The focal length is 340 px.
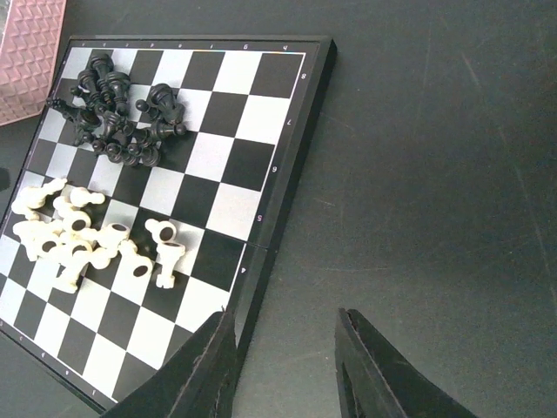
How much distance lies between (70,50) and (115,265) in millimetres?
231

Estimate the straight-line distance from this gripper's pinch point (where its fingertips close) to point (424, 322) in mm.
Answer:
112

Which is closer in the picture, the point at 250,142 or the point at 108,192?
the point at 250,142

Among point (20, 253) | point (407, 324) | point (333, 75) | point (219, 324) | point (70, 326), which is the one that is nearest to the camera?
point (219, 324)

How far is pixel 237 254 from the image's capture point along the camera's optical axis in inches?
8.27

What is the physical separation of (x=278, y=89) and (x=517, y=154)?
0.141 m

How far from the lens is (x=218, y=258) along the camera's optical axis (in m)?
0.215

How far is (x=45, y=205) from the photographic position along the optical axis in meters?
0.297

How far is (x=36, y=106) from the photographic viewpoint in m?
0.351

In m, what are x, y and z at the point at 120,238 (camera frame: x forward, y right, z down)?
(0.239, -0.109, 0.020)

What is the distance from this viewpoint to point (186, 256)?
225mm

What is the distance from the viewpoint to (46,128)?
321 millimetres

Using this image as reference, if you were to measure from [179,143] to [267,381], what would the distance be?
0.170 meters

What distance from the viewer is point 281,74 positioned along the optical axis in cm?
22.4

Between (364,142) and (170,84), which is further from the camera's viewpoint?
(170,84)

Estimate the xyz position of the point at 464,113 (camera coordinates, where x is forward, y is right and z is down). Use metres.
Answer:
(0.188, 0.105, -0.054)

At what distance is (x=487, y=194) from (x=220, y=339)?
16.3 cm

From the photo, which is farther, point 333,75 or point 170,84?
point 170,84

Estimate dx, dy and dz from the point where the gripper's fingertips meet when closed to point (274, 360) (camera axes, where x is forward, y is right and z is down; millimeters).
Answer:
(107, -3, 56)

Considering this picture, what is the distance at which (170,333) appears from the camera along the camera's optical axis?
21.8 centimetres

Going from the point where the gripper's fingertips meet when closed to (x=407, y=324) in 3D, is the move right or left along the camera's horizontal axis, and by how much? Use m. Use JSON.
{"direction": "right", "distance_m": 0.067}

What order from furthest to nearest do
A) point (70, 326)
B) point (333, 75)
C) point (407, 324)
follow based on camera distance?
point (70, 326) > point (333, 75) > point (407, 324)

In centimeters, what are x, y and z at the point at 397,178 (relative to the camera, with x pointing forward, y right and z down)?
(19.5, 7.0, -1.8)

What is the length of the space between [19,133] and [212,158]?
27.6 centimetres

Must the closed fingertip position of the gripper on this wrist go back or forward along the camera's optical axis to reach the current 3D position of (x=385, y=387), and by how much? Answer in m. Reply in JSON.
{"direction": "back", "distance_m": 0.041}

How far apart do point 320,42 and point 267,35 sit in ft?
0.135

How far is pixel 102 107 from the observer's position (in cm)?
28.1
